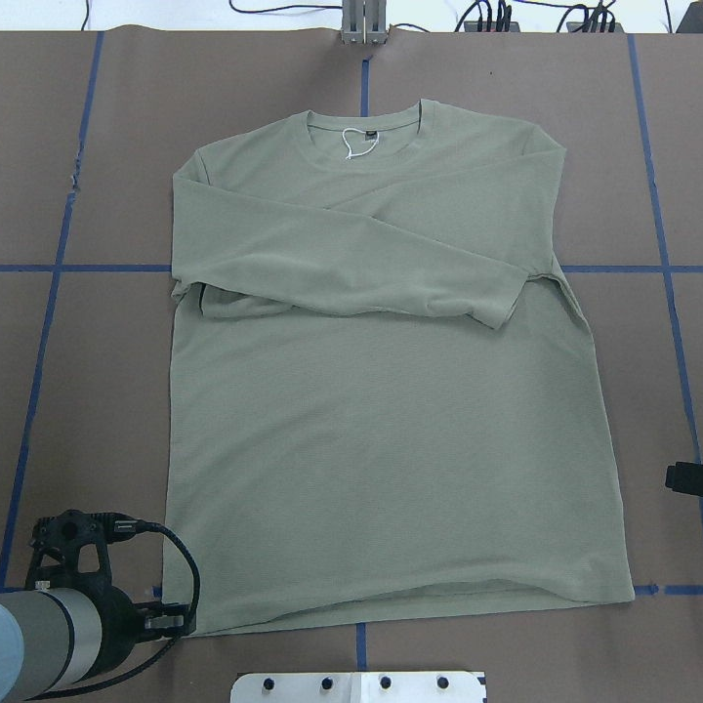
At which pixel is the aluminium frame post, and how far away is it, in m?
(363, 20), 0.990 m
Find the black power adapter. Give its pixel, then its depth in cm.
(701, 16), 111.5 cm
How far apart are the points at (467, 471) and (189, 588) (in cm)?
33.7
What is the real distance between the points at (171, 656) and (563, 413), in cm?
52.2
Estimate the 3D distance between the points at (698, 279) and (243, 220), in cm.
60.9
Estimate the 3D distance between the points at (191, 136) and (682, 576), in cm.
85.2
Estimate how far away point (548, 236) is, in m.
0.903
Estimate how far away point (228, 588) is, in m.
0.754
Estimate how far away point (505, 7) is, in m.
1.140
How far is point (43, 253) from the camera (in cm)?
90.0
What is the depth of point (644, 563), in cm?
77.0
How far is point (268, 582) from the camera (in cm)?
75.8
